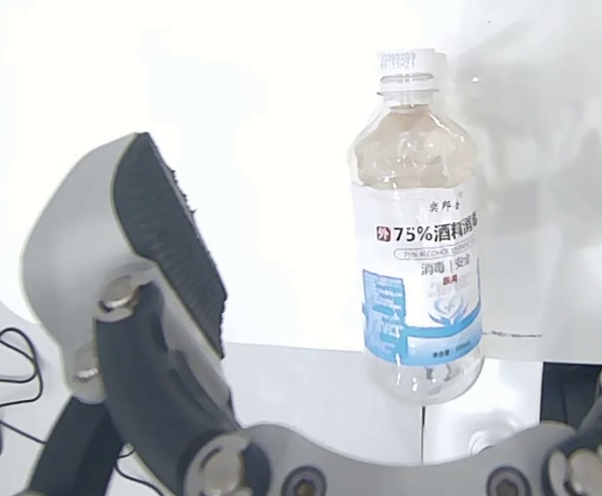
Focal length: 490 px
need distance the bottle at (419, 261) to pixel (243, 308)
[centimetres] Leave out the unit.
14.7
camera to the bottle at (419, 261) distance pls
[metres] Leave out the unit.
0.229
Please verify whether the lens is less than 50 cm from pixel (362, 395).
no
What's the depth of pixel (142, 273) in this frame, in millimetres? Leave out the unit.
102
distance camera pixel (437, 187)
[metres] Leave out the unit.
0.217
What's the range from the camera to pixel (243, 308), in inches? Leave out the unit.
13.4
